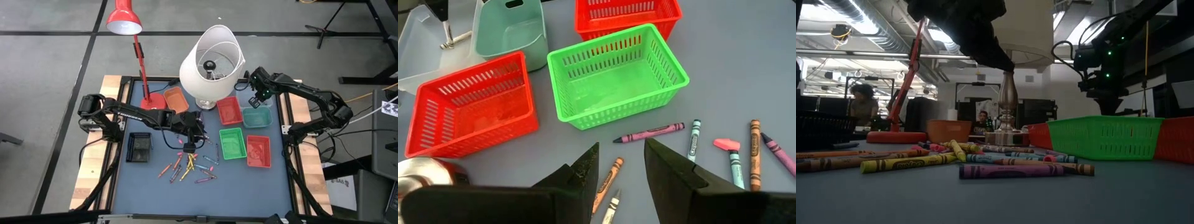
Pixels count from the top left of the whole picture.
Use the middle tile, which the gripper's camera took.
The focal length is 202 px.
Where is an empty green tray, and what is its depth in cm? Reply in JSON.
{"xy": [615, 74], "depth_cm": 30.7}
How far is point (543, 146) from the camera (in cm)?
26.8
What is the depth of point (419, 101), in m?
0.26
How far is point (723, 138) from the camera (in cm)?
24.2
